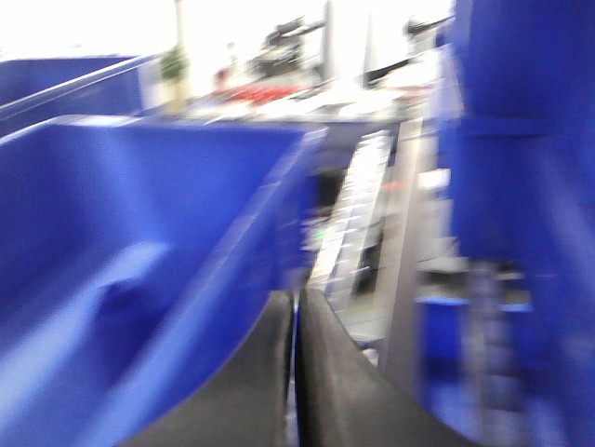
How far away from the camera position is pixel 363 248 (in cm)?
59.9

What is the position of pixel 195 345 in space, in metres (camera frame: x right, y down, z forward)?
(-0.049, 0.066, 0.223)

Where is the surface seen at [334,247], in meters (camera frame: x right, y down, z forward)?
(0.048, 0.050, 0.595)

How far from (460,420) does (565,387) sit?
8.3cm

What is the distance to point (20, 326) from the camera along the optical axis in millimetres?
480

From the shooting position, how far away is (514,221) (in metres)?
0.50

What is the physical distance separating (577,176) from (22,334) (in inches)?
20.86

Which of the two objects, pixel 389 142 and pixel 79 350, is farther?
pixel 389 142

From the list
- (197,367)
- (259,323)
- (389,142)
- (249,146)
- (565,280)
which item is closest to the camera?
(259,323)

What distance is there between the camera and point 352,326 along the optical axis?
0.47 meters

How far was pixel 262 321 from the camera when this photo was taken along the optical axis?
10.1 centimetres

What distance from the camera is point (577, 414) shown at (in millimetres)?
322

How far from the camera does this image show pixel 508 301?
487 millimetres

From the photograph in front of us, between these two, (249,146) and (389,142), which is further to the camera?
(389,142)

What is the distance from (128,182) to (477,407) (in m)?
0.45

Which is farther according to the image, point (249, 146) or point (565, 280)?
point (249, 146)

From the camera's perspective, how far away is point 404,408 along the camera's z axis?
2.71 inches

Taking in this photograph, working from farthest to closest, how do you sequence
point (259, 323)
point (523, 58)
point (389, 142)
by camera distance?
point (389, 142)
point (523, 58)
point (259, 323)

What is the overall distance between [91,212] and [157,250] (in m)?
0.10

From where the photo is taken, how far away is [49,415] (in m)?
0.38

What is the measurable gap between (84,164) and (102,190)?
0.04 metres

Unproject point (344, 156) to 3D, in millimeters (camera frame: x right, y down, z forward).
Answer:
(104, -114, 1003)

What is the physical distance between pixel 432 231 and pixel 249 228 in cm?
33.1
